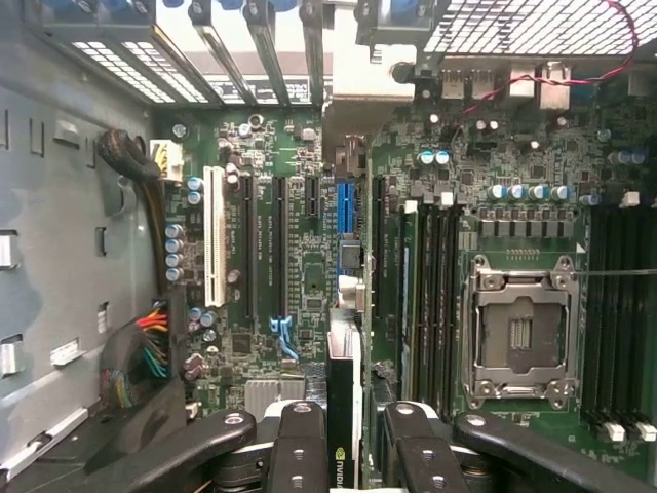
(1) What's the distance to the gpu at (343, 462) from the camera position in cm?
Solution: Approx. 11.7 cm.
(2) depth of the point at (568, 347)
Measure in cm.
Solution: Approx. 26.4 cm.
(3) What's the camera's distance to the processor socket at (517, 329) in cm?
Solution: Approx. 26.2 cm.
(4) depth of the point at (60, 375)
Measure in cm.
Solution: Approx. 17.0 cm.
(5) Depth to the point at (303, 58), please. Measure in cm.
Solution: Approx. 17.9 cm.
(6) The point at (77, 384) and the point at (188, 226): which is further from the camera?
Solution: The point at (188, 226).
(7) The point at (229, 349): more than 10 cm from the lens or not?
Solution: Yes.
(8) distance camera the point at (559, 251)
Measure in cm.
Solution: Approx. 26.1 cm.
